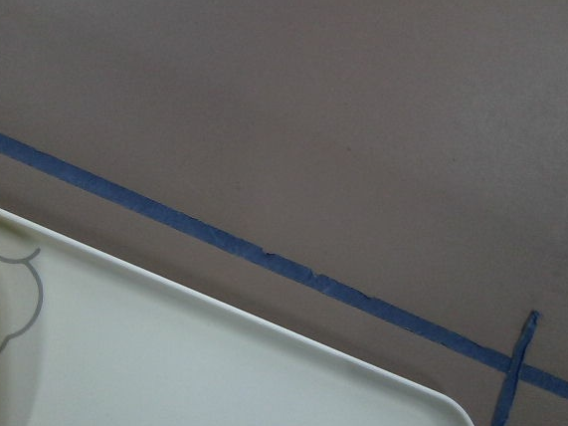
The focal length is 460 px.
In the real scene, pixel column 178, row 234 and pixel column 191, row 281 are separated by 1.1 in, point to point.
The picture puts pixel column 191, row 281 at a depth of 10.0 in.
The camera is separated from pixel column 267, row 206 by 10.5 in.
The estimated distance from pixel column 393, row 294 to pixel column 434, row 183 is 2.9 in.
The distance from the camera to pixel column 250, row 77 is 10.9 in.
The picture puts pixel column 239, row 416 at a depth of 9.7 in.
